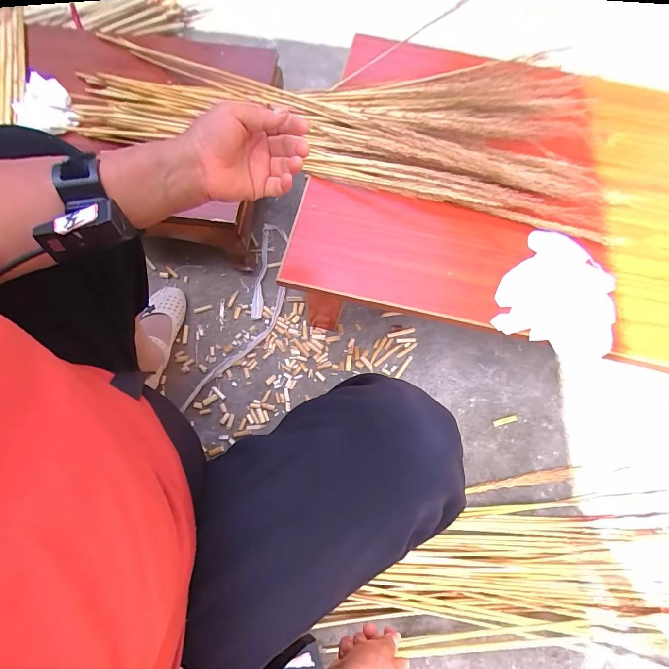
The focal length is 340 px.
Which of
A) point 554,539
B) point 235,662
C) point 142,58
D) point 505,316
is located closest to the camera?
point 235,662

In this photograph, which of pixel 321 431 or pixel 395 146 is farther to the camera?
pixel 395 146

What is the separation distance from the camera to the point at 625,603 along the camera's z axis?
56.9 cm

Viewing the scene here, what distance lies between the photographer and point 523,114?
532mm

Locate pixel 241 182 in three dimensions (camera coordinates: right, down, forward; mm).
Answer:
(-95, -154, 344)

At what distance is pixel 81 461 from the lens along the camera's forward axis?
0.669ft

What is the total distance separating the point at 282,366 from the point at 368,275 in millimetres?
301

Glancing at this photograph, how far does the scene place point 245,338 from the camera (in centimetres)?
71.9

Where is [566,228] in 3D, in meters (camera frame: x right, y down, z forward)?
(0.353, -0.160, 0.515)

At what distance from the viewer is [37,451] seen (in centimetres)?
19.3

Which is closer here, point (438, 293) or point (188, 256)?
point (438, 293)

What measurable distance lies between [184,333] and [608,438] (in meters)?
0.89

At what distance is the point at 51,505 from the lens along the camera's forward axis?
0.577 ft

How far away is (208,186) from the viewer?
0.33 m

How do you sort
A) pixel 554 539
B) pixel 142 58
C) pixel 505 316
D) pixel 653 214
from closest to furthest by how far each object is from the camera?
1. pixel 505 316
2. pixel 653 214
3. pixel 554 539
4. pixel 142 58

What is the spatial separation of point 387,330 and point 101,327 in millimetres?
513

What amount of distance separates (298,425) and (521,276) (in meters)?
0.39

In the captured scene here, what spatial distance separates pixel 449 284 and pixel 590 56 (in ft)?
1.63

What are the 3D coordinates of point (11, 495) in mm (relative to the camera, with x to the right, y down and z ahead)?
(-160, 80, 168)

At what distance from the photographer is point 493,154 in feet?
1.66

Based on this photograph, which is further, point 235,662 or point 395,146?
point 395,146

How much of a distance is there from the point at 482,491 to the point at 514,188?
52.9cm

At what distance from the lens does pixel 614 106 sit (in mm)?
567
